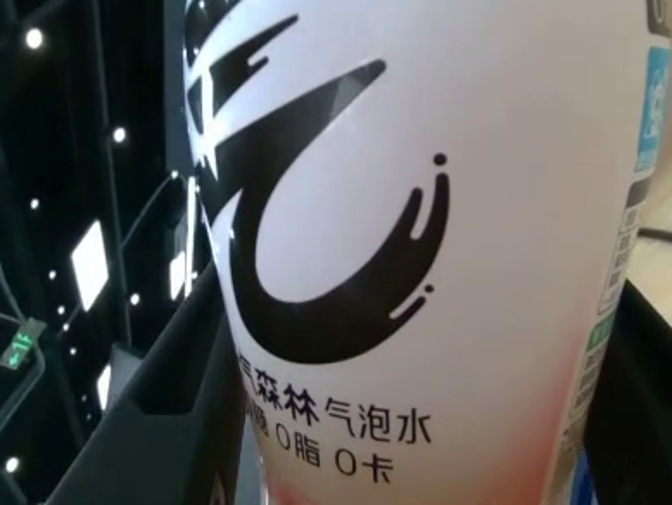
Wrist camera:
### What's the camera's distance to the spot at x=327, y=296, in millimetres?
I'd estimate 68 millimeters.

### Tell me how far it is between the spot at x=327, y=296 and the spot at x=40, y=172. [millimetres]
~4545 millimeters

### What distance is the spot at x=479, y=445 from the camera at, in millimetres?
74 millimeters.

### Find which of the spot at x=529, y=220 and the spot at x=59, y=166 lies farther from the camera.
The spot at x=59, y=166, it's more distant.

### The spot at x=310, y=331 or the spot at x=40, y=172, farther from camera?
The spot at x=40, y=172 is the more distant one.

### depth from camera for the spot at x=126, y=421
[millimetres]
About 80 millimeters from the camera.

### Please compute the straight-line distance between the spot at x=310, y=331 and the spot at x=479, y=445. [millimetres]
Just about 28 millimeters.

